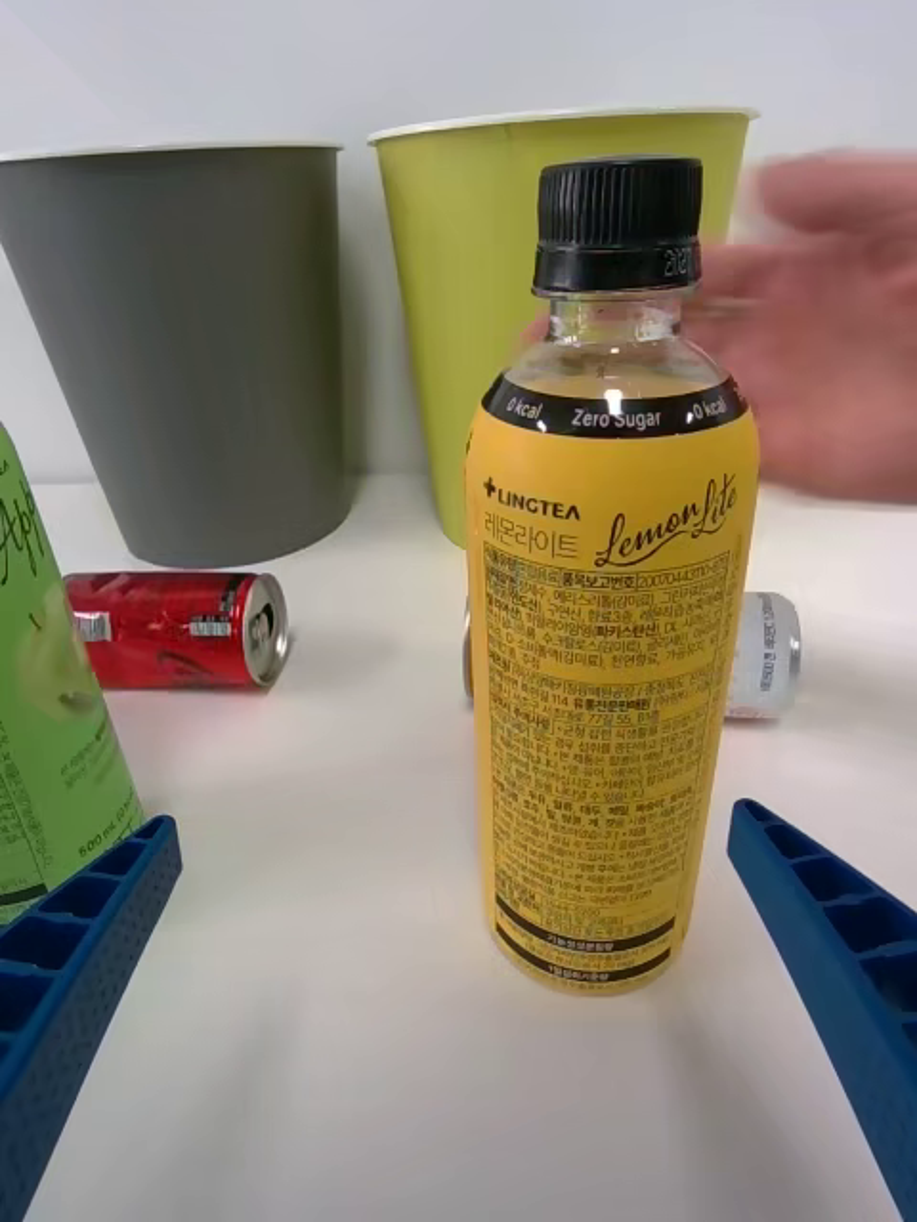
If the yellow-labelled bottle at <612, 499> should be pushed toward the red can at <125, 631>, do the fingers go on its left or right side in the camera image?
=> Right.
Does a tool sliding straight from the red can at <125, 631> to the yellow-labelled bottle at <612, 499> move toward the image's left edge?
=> No.
